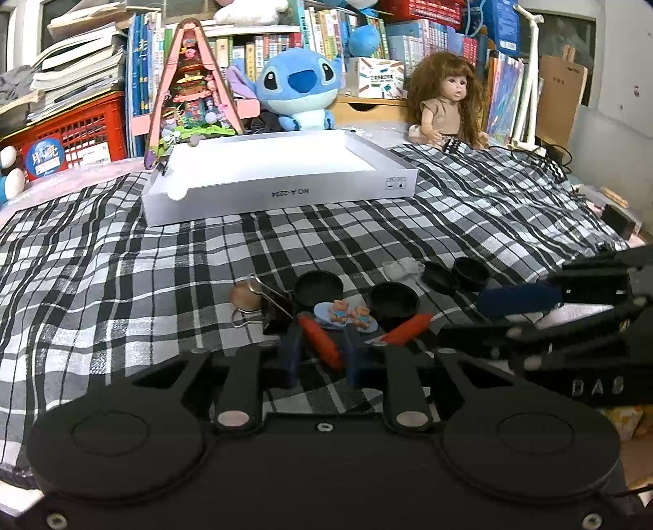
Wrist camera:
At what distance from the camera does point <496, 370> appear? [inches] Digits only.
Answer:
3.0
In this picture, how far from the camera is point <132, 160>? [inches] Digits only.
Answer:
17.8
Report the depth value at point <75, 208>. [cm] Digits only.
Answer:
29.3
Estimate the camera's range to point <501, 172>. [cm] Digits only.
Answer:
46.6
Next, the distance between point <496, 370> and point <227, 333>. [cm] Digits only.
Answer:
14.6
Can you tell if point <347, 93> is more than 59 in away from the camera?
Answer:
no
